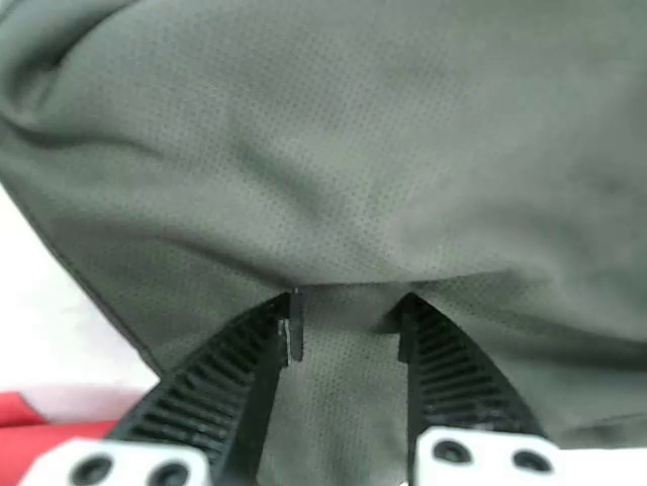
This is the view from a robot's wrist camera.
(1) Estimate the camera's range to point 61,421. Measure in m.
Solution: Approximately 0.136 m.
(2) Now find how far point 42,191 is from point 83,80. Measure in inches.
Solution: Best guess: 1.1 in.
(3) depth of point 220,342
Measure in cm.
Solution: About 10.2 cm.
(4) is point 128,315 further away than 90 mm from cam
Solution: Yes.
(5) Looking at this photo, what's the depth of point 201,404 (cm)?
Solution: Looks like 8.7 cm.
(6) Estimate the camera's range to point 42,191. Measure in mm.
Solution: Point 42,191 sits about 112 mm away.
